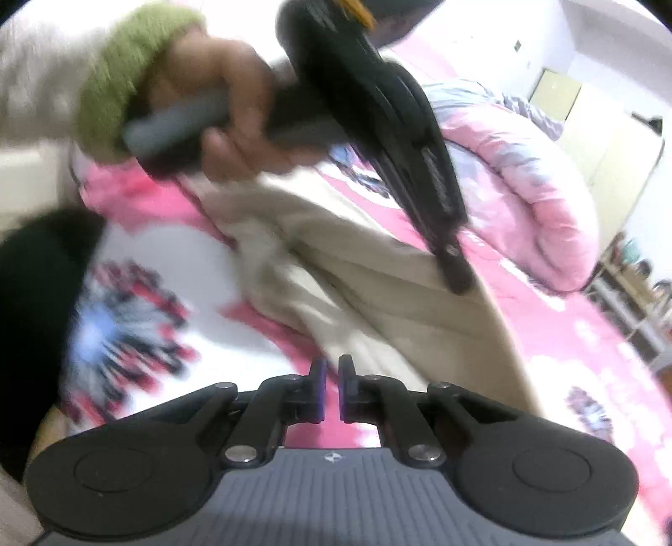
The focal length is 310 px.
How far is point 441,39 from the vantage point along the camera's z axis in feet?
3.681

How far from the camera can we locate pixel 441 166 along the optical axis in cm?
12.7

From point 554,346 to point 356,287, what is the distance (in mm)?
405

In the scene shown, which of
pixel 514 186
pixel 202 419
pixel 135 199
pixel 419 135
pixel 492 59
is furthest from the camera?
pixel 492 59

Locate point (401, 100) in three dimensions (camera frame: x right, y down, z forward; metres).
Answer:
(0.028, -0.076, 0.109)

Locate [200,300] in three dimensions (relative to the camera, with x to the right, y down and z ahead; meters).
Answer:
(-0.089, 0.009, 0.198)

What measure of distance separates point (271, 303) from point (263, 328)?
0.74 inches

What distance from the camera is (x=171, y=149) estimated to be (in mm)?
142

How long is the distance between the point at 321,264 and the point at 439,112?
0.767 m

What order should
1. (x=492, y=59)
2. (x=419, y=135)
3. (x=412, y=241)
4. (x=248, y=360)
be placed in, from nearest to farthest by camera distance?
(x=419, y=135) < (x=248, y=360) < (x=412, y=241) < (x=492, y=59)

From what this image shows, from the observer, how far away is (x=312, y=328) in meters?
0.202

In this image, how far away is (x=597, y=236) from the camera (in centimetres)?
58.2

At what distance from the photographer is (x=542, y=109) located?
1.615 metres

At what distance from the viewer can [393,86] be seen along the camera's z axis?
0.106m

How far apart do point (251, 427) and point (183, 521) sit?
0.103ft

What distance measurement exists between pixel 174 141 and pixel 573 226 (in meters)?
0.731

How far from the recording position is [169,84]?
0.131 metres

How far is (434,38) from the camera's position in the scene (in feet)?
3.610

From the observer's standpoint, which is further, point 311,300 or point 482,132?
point 482,132

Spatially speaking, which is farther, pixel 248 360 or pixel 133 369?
pixel 248 360

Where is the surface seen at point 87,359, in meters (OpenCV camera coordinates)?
(-0.138, 0.041, 0.133)

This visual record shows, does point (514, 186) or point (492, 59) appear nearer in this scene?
point (514, 186)

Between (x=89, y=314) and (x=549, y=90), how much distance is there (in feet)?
8.748
